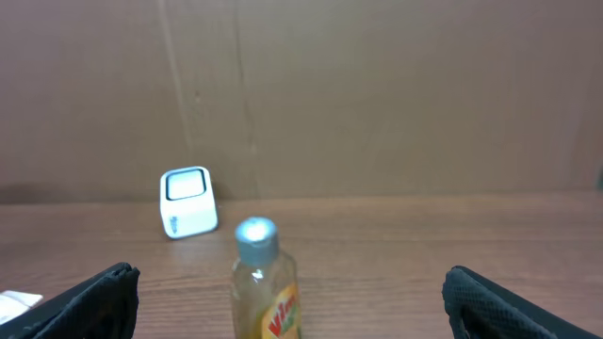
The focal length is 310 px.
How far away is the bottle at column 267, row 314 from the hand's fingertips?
159 millimeters
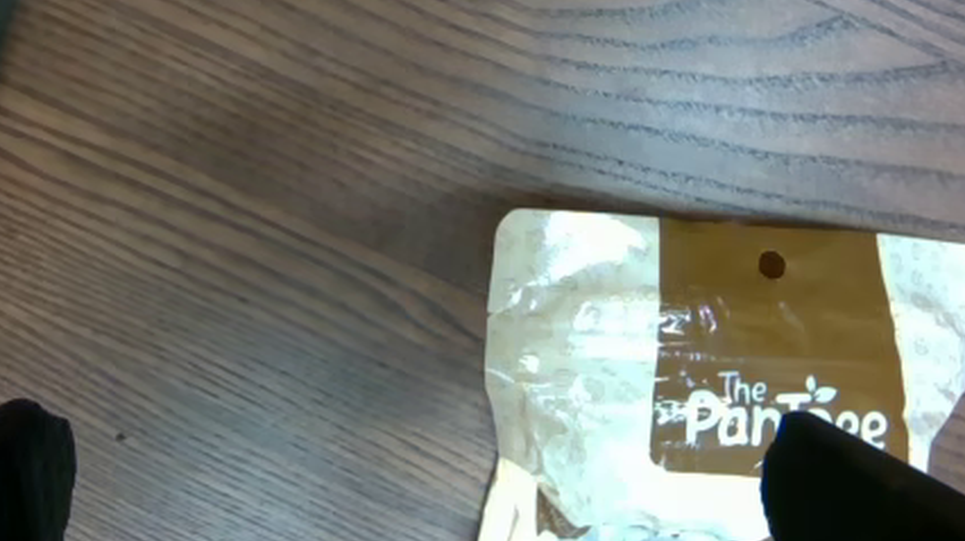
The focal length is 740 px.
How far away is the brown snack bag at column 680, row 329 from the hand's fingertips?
117 millimeters
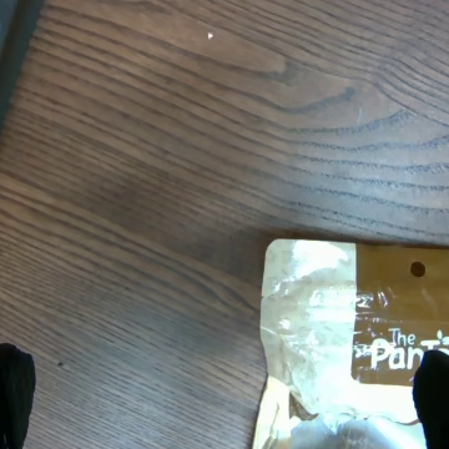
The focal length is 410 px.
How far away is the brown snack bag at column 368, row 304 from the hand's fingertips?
117 millimeters
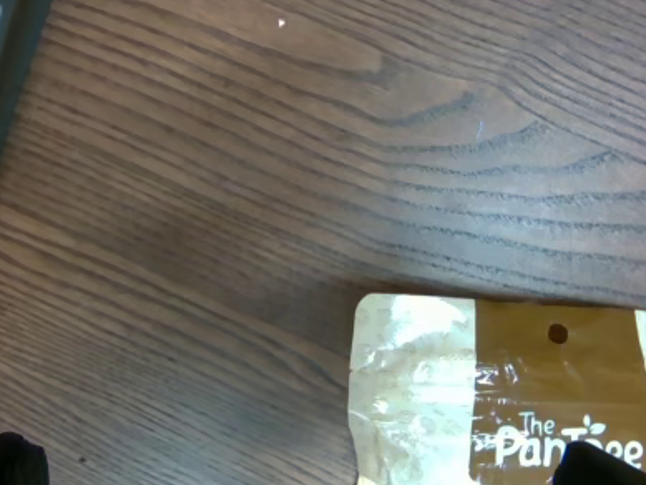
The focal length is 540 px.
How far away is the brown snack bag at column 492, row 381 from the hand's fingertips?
117 millimeters
